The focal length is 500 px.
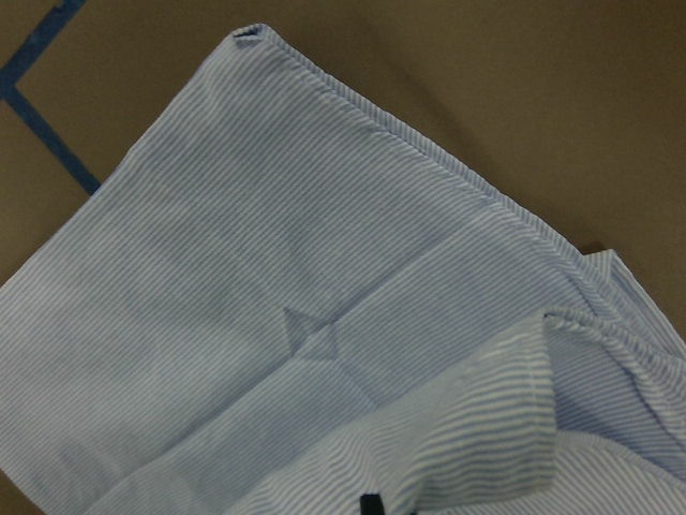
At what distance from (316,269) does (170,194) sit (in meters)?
0.084

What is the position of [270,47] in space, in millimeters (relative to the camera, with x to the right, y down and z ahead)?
(-33, -93, 222)

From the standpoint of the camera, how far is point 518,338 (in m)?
0.180

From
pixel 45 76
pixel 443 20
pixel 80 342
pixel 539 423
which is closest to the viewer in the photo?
pixel 539 423

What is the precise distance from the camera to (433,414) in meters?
0.172

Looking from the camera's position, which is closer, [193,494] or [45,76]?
[45,76]

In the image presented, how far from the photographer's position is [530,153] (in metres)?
0.233

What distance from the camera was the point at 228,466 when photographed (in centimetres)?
29.5

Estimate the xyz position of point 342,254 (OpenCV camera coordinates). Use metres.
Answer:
(-0.001, -0.001, 0.249)

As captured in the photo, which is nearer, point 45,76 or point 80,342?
point 45,76

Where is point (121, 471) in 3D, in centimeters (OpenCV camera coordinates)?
(-13.5, 13.1, 30.0)

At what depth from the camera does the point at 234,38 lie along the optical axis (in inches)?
8.65

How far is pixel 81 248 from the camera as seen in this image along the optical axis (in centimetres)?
26.8

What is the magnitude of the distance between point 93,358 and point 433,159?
0.218m

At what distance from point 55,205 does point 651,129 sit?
0.305m

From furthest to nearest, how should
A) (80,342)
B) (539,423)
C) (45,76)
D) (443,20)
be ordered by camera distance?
1. (80,342)
2. (45,76)
3. (443,20)
4. (539,423)

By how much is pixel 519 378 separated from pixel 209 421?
7.46 inches

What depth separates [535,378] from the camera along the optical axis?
16.7 cm

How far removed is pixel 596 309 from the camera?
9.36 inches

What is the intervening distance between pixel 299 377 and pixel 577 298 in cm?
14.8

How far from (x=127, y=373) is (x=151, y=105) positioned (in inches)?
5.87

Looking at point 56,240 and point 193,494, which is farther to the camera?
point 193,494

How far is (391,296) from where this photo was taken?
0.825 feet
